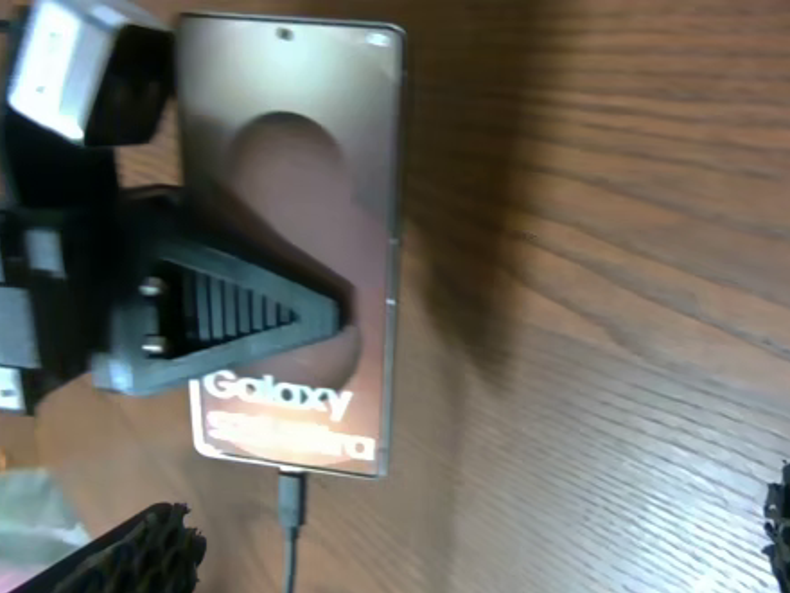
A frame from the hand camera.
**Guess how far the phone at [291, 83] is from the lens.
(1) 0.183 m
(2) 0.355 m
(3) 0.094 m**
(1) 0.183 m

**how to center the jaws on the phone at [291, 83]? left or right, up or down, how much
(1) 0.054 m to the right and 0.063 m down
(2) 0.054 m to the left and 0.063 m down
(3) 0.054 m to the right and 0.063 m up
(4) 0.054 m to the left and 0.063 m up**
(4) 0.054 m to the left and 0.063 m up

